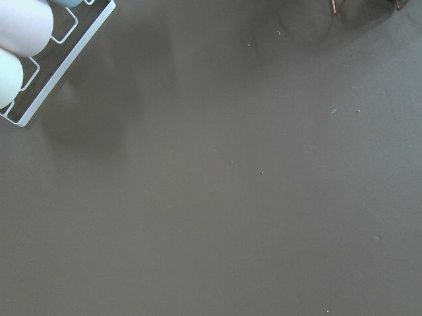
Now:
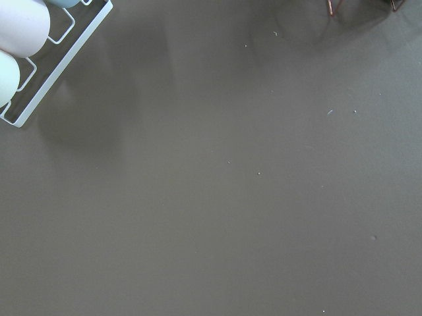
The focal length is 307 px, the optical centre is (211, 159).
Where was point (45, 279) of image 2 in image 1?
[48, 279]
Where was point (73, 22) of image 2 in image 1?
[76, 21]
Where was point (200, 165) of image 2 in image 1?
[203, 165]
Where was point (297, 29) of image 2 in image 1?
[301, 28]
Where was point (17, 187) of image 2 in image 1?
[20, 186]
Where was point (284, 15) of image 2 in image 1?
[287, 14]
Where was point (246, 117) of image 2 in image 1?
[250, 116]
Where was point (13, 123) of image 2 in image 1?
[16, 122]
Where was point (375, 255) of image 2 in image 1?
[379, 255]
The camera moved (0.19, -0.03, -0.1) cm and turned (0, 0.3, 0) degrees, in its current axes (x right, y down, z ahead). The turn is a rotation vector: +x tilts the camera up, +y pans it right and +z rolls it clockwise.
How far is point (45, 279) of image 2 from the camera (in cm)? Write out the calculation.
Same point in image 1: (48, 279)
Lens distortion: small
With the camera's turn undone = (48, 279) rotated by (0, -0.3, 0) degrees = (46, 279)
Parallax in x = 46 - 45 = 1 px, too small to triangulate
Depth by eye: about 38.3 cm
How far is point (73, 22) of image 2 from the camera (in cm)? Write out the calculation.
Same point in image 1: (76, 21)
Lens distortion: small
With the camera's turn undone = (76, 21) rotated by (0, -0.3, 0) degrees = (74, 21)
Parallax in x = 74 - 73 = 1 px, too small to triangulate
Depth by eye: about 44.0 cm
